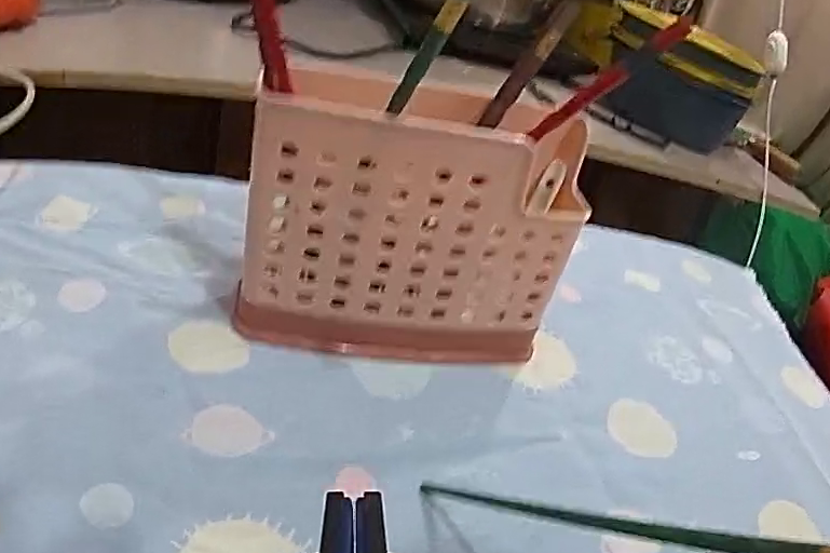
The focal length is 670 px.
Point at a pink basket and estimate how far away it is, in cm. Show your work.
Position in the image: (392, 238)
Edge pixels: (249, 199), (575, 240)
Apparent span = √((575 - 249)² + (240 - 199)²) = 329 px
True span ≈ 17.8 cm
Distance from the camera = focal length × true span / apparent span = 670 × 17.8 / 329 = 36.2 cm
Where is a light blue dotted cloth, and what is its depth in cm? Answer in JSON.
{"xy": [43, 462], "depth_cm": 28.4}
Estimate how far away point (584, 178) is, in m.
0.839
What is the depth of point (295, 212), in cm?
32.9
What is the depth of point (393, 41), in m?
0.817
